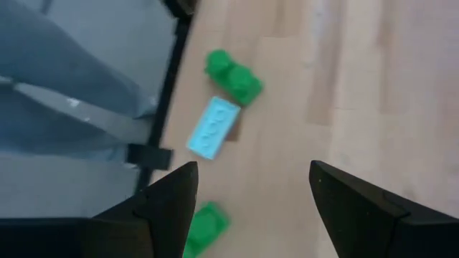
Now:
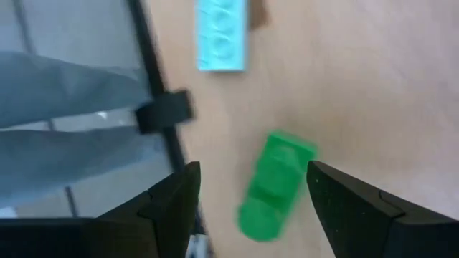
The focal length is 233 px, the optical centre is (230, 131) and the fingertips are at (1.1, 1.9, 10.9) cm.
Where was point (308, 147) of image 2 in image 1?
[223, 220]
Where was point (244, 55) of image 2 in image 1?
[216, 151]
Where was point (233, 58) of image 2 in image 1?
[209, 149]
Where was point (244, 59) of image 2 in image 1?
[215, 153]
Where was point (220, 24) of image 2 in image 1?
[211, 128]
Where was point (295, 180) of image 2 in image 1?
[210, 237]
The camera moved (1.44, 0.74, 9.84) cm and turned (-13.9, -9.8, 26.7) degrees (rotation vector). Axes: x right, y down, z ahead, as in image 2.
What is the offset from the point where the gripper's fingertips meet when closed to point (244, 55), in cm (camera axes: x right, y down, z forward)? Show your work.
Same point in image 1: (216, 151)
Lens distortion: small
Corrected for the turn = (216, 151) rotated by (13.9, 9.8, -26.7) degrees = (252, 91)
Disparity in y = 91 − 55 = 36 px
Pixels from centre = 91 − 131 = -40 px
Depth = (focal length × move down − pixels from centre × move ahead) / disparity = (233 × 0.74 − (-40) × 9.84) / 36 = (172.42 − (-393.6)) / 36 = 566.02 / 36 = 15.7 cm
Right of the camera = (x − centre x) × depth / focal length = (244 − 230) × 15.7 / 233 = 0.9 cm
Down from the camera = (y − centre y) × depth / focal length = (55 − 131) × 15.7 / 233 = -5.1 cm
Offset = (right, down, depth) − fingertips = (0.9, -5.1, 15.7) − (1.1, 1.9, 10.9) = (-0.2, -7.0, 4.8) cm
Would the fingertips close on that exact spot? no
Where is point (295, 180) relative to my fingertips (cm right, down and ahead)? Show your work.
Same point in image 1: (210, 237)
Lens distortion: small, but the parallax is too slight for a reliable depth
Depth ≈ 12.4 cm
Right of the camera = (x − centre x) × depth / focal length = (295 − 230) × 12.4 / 233 = 3.5 cm
Down from the camera = (y − centre y) × depth / focal length = (180 − 131) × 12.4 / 233 = 2.6 cm
Offset = (right, down, depth) − fingertips = (3.5, 2.6, 12.4) − (1.1, 1.9, 10.9) = (2.4, 0.7, 1.5) cm
Would the fingertips close on that exact spot? maybe
